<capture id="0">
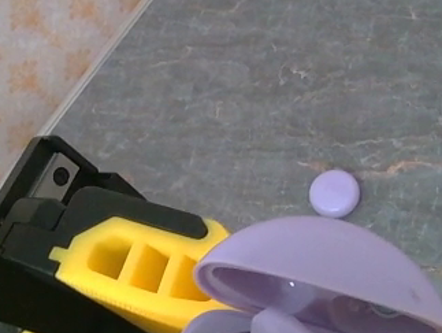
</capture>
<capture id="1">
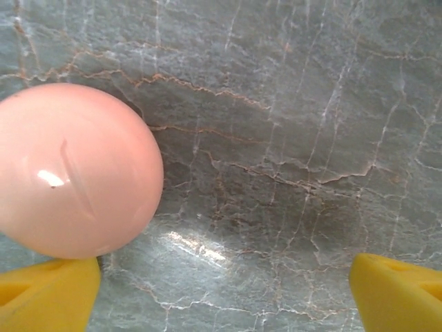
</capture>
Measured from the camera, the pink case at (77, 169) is 71mm away.
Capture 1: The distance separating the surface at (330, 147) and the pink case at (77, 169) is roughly 77mm.
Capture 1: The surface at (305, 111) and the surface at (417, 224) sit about 62mm from each other.
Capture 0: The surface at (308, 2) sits 675mm from the camera.
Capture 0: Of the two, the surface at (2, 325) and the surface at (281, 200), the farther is the surface at (281, 200).
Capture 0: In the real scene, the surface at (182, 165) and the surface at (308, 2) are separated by 259mm, point to point.
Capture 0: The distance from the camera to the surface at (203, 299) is 123mm.
